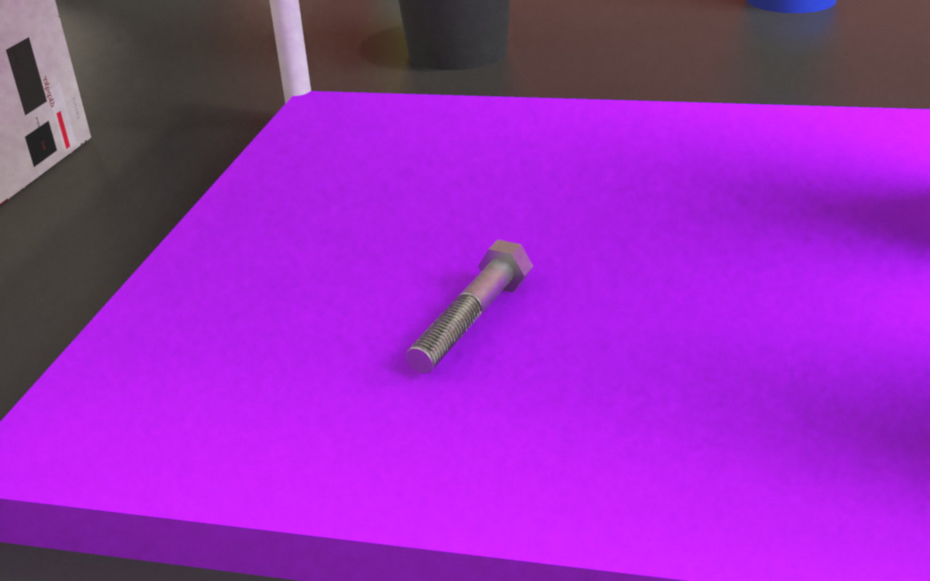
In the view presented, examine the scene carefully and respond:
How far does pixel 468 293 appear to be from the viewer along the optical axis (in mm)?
278

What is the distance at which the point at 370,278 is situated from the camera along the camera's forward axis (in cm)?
30.6

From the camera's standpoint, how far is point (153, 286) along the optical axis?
309mm

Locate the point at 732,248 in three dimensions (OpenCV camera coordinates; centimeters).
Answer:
(7.8, -1.2, 31.0)

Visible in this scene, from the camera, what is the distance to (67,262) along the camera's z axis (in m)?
0.353

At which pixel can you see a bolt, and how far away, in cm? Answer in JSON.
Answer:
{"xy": [471, 303], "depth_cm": 27.5}

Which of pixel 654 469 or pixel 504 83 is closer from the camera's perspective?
pixel 654 469

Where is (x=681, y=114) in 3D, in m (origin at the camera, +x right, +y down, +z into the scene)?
(0.080, -0.066, 0.394)

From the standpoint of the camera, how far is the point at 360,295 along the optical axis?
11.76 inches

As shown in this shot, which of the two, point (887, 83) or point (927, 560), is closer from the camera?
point (927, 560)

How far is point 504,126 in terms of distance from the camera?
393 millimetres

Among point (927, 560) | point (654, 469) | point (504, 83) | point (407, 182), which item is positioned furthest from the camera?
point (504, 83)

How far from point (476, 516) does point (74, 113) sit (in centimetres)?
28.6

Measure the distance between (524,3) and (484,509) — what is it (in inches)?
15.57

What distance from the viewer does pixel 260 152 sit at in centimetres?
38.5

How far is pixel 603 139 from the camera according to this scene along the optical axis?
0.378 metres

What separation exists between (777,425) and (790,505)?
0.084 ft

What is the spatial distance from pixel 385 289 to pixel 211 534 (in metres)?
0.096
